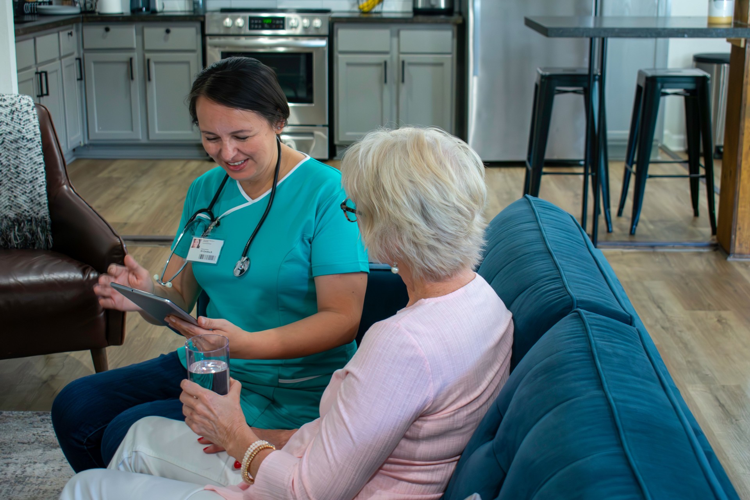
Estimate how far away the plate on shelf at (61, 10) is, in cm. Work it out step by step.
Edge pixels: (37, 9), (80, 9)
Physical span ~ 30.0 cm
Span in pixels = 80 - 37 = 43 px
Focal length ~ 730 px
Distance = focal length * physical span / span in pixels = 730 * 30.0 / 43 = 509.3 cm
